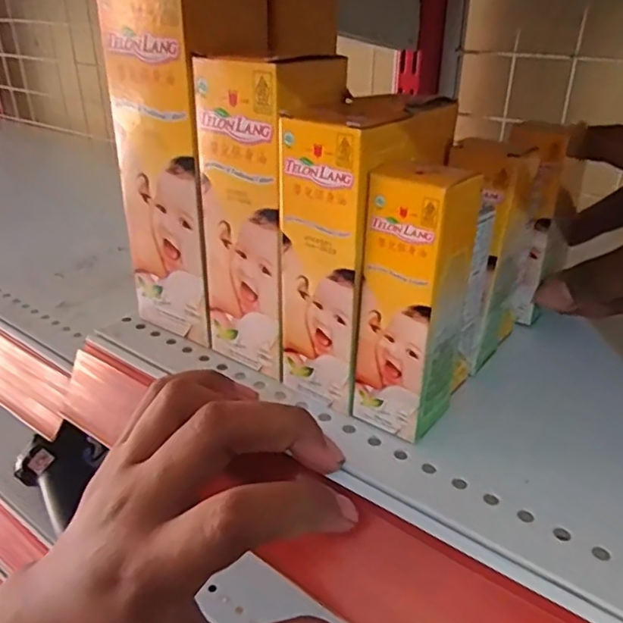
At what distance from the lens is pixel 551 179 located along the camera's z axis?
0.295 m

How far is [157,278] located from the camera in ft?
1.004

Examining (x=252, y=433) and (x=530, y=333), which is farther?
(x=530, y=333)

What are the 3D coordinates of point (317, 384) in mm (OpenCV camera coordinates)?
(3, 33, 262)

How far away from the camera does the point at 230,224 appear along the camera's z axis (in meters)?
0.260

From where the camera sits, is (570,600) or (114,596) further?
(114,596)

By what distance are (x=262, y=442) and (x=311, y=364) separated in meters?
0.054

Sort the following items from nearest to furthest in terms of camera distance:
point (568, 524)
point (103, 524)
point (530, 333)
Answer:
point (568, 524)
point (103, 524)
point (530, 333)

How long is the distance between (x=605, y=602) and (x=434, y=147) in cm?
17.9

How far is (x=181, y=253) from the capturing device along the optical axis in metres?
0.286

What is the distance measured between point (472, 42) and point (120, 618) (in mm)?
487

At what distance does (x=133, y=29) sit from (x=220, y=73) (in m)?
0.047

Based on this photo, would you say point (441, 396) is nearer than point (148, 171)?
Yes

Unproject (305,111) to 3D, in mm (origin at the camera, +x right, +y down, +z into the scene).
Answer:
(-3, -79, 232)

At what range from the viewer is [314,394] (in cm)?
26.6

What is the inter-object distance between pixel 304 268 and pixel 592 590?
0.493 ft

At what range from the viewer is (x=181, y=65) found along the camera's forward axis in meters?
0.244

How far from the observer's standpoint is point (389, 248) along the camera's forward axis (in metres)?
0.215

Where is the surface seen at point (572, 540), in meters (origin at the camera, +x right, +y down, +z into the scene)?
(0.088, 0.078, 0.200)

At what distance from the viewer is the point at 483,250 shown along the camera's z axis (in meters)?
0.245

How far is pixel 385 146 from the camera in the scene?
0.214 m

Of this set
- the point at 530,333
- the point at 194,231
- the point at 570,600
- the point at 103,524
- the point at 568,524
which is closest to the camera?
the point at 570,600

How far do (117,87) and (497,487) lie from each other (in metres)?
0.236
